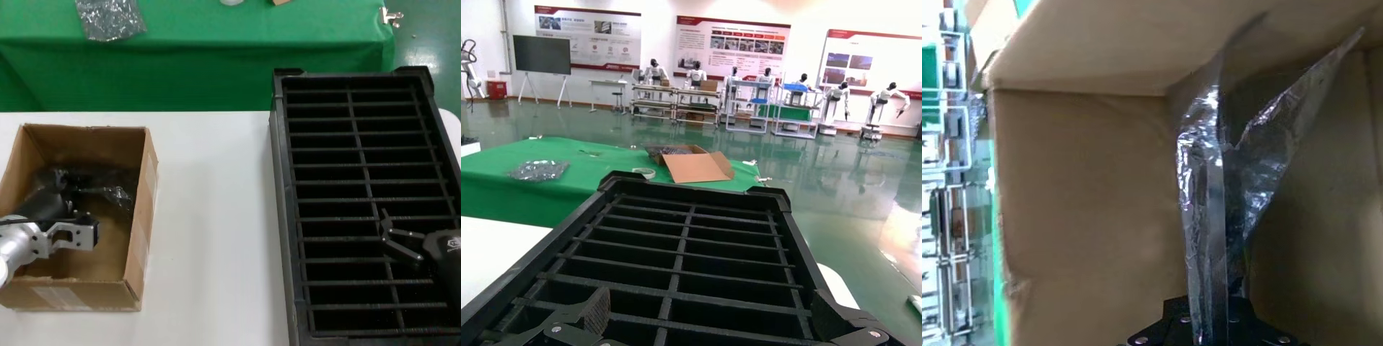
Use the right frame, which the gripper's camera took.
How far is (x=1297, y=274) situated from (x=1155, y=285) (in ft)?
0.295

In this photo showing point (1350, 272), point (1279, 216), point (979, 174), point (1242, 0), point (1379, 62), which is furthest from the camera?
point (979, 174)

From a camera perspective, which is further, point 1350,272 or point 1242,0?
point 1350,272

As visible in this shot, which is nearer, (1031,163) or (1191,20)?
(1191,20)

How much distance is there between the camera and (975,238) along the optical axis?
5936 mm

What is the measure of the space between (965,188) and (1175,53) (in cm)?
663.5

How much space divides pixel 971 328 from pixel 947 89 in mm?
3625

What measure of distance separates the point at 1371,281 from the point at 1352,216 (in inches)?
1.37

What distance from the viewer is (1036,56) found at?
0.180 m

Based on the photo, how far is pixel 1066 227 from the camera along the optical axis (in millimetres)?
235

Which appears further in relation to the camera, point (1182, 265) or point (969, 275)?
point (969, 275)

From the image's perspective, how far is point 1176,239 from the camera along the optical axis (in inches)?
10.81

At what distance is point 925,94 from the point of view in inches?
239.29

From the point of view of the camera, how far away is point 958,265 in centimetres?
633.0

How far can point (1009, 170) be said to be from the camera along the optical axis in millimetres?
220

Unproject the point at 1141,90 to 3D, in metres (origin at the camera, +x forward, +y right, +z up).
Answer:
(0.251, -0.006, 0.051)

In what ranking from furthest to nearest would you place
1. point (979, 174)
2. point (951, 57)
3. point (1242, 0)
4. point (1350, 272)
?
point (951, 57) → point (979, 174) → point (1350, 272) → point (1242, 0)

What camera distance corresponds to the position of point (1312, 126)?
0.755ft

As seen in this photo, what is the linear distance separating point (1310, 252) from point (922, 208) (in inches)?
260.09

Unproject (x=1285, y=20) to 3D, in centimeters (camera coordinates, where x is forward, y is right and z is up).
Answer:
(15.3, 5.3, 6.1)

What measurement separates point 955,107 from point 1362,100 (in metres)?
6.928

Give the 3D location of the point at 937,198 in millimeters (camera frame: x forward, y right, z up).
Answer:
(5960, -3000, -342)

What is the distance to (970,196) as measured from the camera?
6249mm
